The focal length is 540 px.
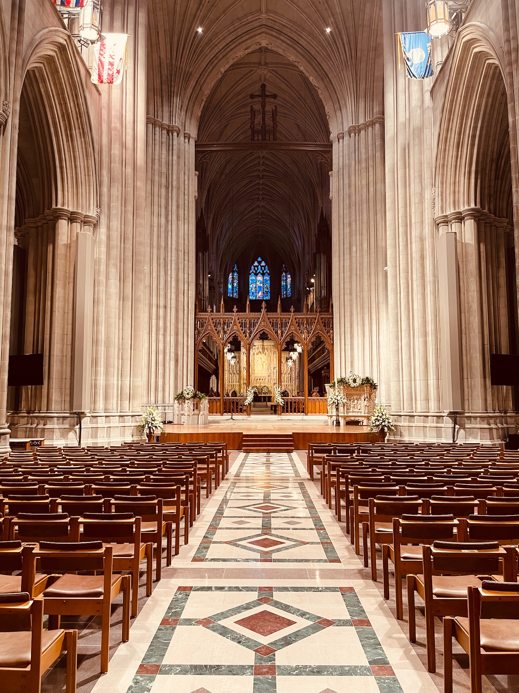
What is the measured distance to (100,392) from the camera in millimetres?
14812

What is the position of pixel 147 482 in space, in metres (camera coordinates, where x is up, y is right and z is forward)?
(-1.47, -1.22, 5.80)

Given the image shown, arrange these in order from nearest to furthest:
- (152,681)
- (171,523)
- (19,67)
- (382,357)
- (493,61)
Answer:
(152,681) < (171,523) < (19,67) < (493,61) < (382,357)

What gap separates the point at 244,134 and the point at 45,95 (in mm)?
24470

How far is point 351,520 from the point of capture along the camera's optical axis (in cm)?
654

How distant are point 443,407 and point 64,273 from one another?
11.0 m

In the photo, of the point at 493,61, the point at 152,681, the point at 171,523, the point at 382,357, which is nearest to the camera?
the point at 152,681

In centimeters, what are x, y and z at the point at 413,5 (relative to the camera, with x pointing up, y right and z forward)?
(1042, 471, 1638)

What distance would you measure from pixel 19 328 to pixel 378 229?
15232 millimetres

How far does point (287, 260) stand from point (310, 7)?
29939mm

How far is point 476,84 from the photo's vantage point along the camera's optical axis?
13477 millimetres

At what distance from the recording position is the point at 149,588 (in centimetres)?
433

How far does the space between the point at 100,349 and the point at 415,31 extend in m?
13.4

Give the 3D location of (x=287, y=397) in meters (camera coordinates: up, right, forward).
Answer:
(-2.59, 1.42, 26.95)

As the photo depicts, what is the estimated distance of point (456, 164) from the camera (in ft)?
47.9

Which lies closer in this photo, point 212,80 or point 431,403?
point 431,403

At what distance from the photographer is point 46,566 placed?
10.4 ft

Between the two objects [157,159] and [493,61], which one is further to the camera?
[157,159]

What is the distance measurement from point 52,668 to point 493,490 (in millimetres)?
4102

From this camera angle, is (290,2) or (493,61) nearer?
(493,61)

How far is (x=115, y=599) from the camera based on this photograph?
424 cm

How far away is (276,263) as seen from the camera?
56.2 m

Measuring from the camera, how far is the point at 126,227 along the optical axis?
16.4 meters
